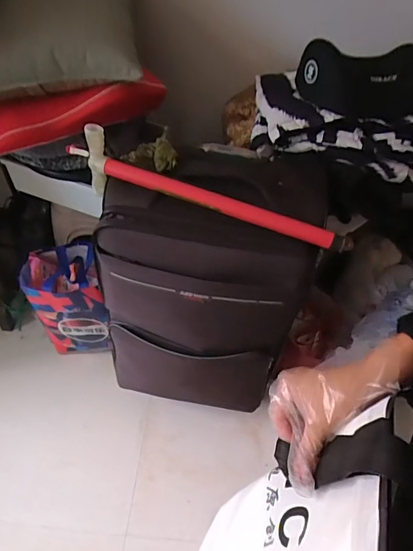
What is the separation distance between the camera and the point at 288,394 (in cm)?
38.7

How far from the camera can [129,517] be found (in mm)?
1094

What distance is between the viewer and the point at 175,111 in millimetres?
1522

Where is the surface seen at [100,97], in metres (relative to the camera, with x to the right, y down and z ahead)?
(-0.218, -0.365, 0.837)

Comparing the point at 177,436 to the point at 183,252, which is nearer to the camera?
the point at 183,252

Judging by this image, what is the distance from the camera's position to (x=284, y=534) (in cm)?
36.2

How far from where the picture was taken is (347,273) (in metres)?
1.356

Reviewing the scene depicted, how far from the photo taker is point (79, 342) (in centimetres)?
125.4

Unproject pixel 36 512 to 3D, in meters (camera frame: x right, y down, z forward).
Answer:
(-0.451, 0.630, 1.081)

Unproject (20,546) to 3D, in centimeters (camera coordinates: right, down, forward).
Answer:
(-47.9, 69.7, 104.7)

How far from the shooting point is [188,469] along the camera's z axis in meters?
1.161

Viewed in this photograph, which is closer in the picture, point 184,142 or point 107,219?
point 107,219

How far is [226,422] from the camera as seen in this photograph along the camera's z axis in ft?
3.981

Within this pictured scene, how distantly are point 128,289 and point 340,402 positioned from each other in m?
0.560

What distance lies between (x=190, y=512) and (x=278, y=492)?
833 mm

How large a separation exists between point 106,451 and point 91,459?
0.146 ft

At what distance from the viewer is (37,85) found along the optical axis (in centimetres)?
82.4

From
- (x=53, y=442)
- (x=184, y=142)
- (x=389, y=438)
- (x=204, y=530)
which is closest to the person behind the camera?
(x=389, y=438)

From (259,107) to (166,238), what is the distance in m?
0.432

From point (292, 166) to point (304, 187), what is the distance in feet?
0.186

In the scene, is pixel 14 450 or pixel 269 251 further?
pixel 14 450

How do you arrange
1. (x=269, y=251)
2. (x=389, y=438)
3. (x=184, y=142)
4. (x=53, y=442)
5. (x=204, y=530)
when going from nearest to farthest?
(x=389, y=438), (x=269, y=251), (x=184, y=142), (x=204, y=530), (x=53, y=442)

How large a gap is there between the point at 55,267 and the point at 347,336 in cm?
93.2
